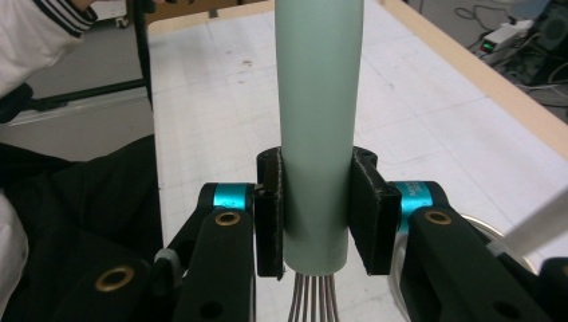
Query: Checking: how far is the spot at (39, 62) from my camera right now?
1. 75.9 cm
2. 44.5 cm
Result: 2
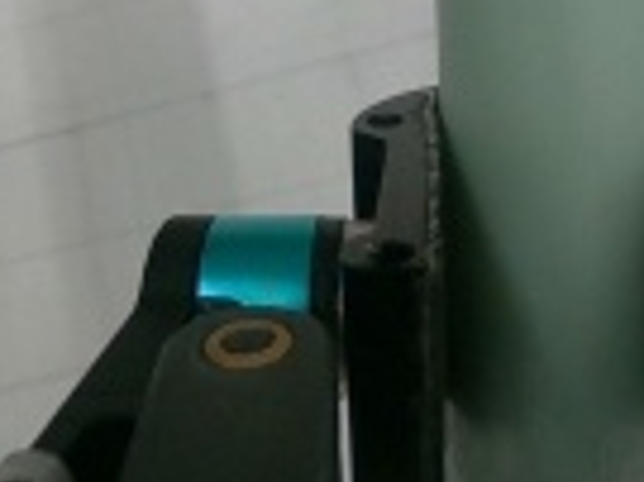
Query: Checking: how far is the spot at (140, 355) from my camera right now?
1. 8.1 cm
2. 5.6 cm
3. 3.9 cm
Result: 1
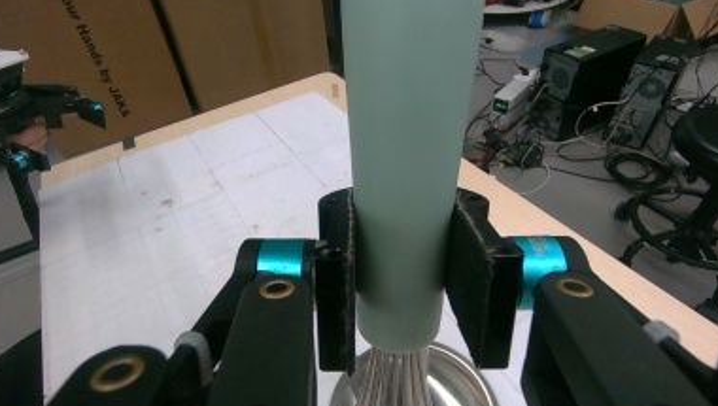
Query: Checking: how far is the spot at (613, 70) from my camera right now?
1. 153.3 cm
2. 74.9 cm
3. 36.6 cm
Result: 1
